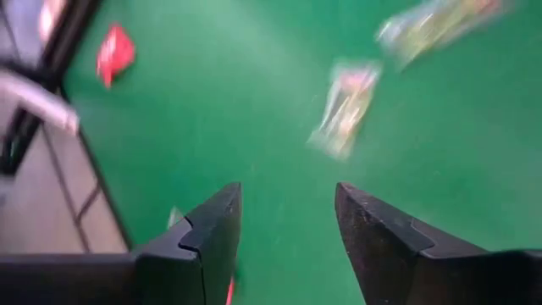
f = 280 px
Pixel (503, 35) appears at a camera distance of 182mm.
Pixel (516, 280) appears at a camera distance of 38mm.
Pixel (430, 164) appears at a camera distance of 199mm.
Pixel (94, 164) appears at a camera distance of 436mm.
